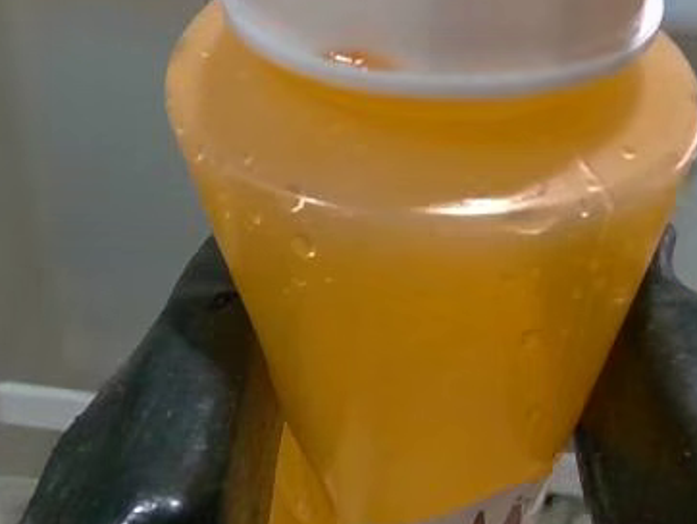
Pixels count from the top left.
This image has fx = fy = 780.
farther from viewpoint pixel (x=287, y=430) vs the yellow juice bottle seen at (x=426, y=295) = pixel (x=287, y=430)
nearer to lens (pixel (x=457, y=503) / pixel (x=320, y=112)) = pixel (x=320, y=112)
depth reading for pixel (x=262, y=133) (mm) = 61
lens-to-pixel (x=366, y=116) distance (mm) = 60
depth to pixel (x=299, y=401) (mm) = 74
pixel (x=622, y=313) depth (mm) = 69
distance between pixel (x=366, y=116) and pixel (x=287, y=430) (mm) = 38
